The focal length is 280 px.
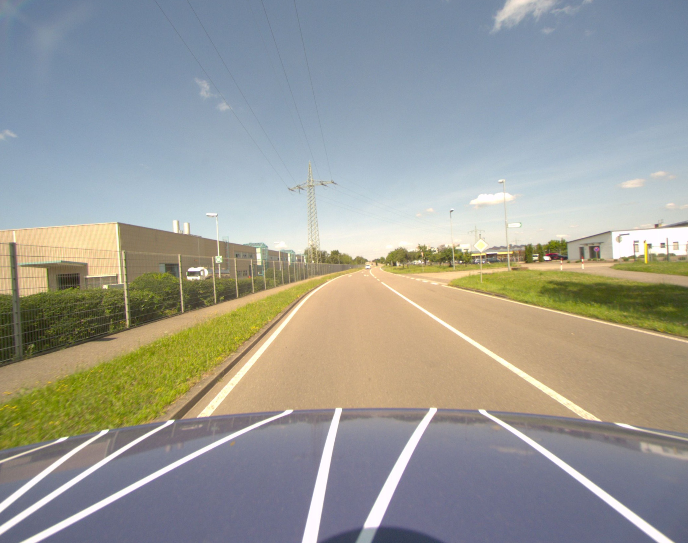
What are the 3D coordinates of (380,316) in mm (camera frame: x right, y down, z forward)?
(1185, 1447, 9110)

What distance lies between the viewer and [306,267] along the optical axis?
117 ft

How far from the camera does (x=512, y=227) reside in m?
24.0

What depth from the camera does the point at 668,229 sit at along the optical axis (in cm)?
4589

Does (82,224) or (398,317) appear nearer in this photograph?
(398,317)

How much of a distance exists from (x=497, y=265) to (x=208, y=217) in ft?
116

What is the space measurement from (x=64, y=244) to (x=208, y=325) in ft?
158

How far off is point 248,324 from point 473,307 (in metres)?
7.63

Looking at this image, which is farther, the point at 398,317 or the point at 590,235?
the point at 590,235

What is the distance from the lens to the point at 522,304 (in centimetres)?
1020

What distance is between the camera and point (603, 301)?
10.6 metres

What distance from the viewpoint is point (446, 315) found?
8.91 m

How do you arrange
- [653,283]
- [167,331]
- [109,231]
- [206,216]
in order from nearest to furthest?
1. [167,331]
2. [653,283]
3. [206,216]
4. [109,231]

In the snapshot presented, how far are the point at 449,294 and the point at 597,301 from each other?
18.1 ft

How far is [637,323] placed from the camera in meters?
6.61

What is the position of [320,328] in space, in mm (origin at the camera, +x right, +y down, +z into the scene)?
(-647, 1545, 7622)

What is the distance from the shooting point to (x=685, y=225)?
45688 millimetres

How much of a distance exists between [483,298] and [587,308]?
4.06 metres

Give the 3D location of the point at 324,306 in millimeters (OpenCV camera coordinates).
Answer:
(-817, 1454, 11729)

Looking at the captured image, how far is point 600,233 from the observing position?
48.1 meters

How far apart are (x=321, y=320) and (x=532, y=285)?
12638 mm

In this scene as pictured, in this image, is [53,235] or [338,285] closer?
[338,285]

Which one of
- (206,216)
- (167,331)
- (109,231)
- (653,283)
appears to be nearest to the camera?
(167,331)
